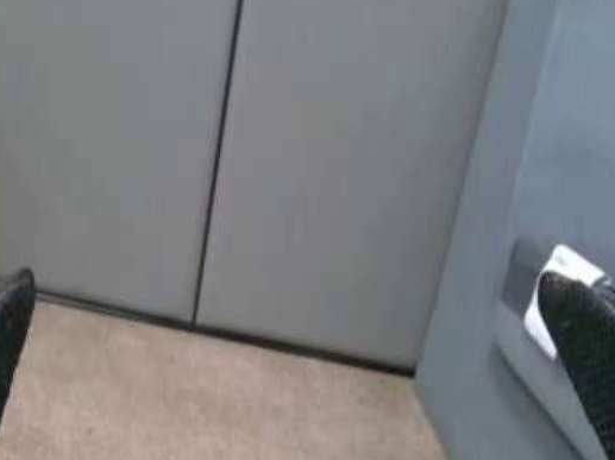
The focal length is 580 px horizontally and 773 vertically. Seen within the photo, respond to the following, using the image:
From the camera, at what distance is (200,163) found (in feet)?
3.08

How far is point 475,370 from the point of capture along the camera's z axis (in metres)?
0.86

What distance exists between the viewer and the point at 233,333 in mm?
1028

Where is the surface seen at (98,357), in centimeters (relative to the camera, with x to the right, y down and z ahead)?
(-32.2, 14.6, 85.4)

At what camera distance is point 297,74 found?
92.4cm

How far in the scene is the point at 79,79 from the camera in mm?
871

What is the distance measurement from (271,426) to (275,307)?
21.1cm

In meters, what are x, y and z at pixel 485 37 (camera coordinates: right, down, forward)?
(0.273, -0.224, 0.949)

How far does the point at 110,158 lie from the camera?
2.993ft

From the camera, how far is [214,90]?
0.91 m

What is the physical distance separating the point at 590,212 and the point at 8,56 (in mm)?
852

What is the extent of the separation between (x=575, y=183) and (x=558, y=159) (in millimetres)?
34

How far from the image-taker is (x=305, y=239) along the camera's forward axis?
1001mm

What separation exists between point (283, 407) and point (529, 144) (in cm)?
45.1

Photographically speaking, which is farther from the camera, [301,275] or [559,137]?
[301,275]

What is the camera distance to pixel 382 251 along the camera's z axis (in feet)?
3.36

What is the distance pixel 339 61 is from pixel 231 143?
0.642 feet

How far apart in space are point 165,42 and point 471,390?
23.52 inches

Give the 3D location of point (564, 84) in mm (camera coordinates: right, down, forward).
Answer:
(328, -139, 797)

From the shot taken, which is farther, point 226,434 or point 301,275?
point 301,275
